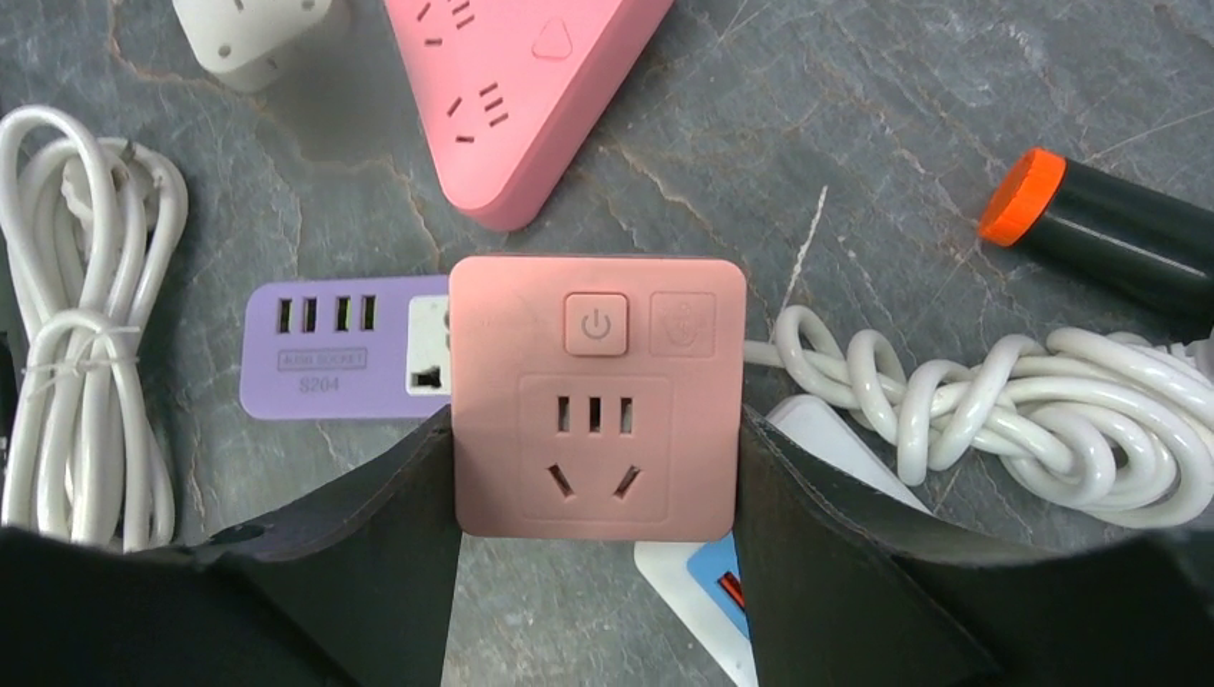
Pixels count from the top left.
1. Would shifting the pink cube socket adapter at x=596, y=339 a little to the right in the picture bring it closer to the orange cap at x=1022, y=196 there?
Yes.
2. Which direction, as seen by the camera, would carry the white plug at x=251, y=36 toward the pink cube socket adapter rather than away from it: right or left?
Right.
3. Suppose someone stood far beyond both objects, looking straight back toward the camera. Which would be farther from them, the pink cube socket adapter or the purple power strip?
The pink cube socket adapter.
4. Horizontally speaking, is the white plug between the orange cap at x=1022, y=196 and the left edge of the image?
Yes.
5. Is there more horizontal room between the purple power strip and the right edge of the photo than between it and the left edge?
Yes.
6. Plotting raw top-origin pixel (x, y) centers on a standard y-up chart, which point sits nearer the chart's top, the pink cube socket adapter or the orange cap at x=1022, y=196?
The pink cube socket adapter.
